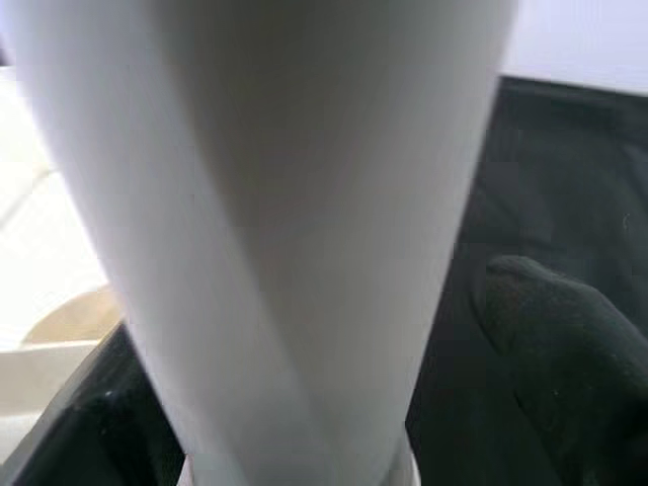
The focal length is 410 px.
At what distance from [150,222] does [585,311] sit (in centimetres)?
6.7

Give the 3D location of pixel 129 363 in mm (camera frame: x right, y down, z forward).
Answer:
(-31, 20, 64)

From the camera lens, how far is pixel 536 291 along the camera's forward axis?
74 millimetres

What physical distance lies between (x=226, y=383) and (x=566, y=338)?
5.6cm

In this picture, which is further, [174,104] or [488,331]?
[488,331]

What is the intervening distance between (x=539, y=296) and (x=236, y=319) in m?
0.053

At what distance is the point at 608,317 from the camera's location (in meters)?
0.064

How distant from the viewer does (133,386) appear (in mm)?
62

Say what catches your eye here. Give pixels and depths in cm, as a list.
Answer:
- leg [285,222]: 5.3 cm

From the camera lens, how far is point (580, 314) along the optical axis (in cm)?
6.5

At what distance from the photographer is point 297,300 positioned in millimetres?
58

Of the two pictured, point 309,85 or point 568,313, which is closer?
point 309,85

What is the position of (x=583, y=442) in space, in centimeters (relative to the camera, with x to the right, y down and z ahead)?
(4.0, 3.1, 6.3)

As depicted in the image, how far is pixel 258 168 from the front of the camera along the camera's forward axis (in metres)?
0.050

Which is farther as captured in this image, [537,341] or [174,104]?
[537,341]

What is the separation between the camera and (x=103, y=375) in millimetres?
61

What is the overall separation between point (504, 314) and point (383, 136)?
0.163ft

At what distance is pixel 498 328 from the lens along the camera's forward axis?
83mm
